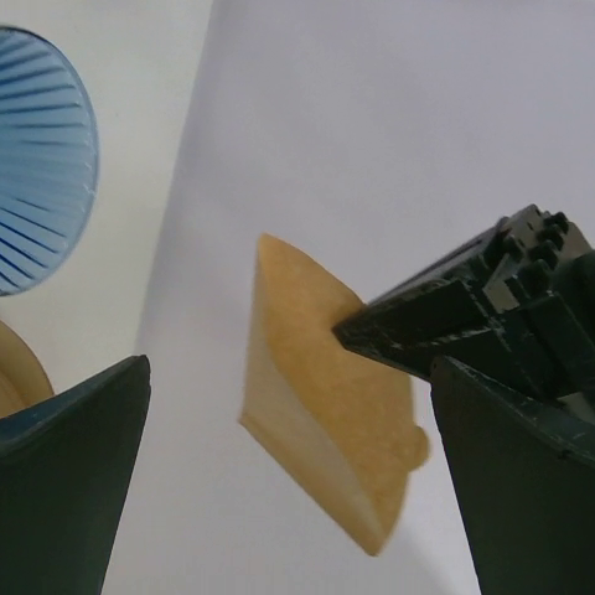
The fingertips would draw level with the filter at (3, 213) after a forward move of 7.9 centimeters.
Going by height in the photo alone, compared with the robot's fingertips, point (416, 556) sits lower.
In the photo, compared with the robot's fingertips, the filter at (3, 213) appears higher.
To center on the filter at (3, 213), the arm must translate left.
